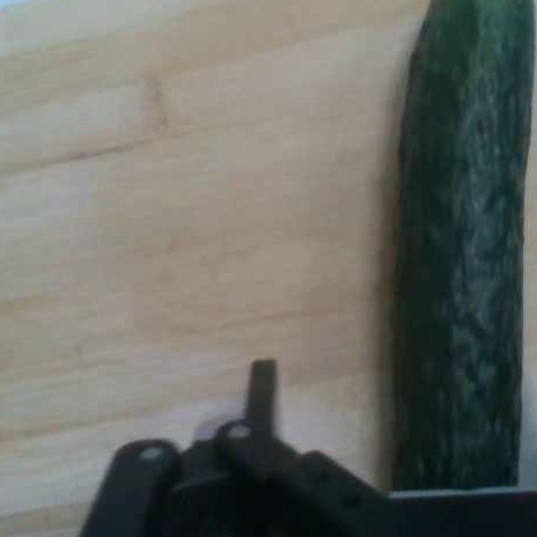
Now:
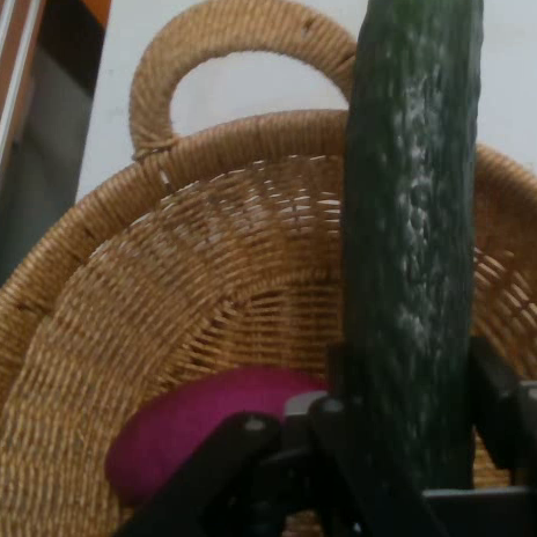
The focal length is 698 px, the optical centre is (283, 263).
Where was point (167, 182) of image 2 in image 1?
out of view
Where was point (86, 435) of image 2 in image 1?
out of view
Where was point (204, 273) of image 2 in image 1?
out of view
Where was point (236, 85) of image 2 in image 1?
out of view
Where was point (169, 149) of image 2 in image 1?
out of view
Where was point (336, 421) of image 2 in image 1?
on the gripper
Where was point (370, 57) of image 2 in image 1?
moved
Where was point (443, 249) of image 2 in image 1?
moved
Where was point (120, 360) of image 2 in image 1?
out of view
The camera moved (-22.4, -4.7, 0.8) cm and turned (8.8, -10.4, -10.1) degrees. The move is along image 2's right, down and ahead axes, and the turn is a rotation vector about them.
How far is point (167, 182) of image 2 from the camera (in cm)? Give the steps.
Match in image 1: out of view, so can't triangulate
Depth by eye ≈ 30.2 cm
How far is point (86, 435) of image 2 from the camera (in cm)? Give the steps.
Match in image 1: out of view, so can't triangulate
Depth by eye ≈ 31.7 cm
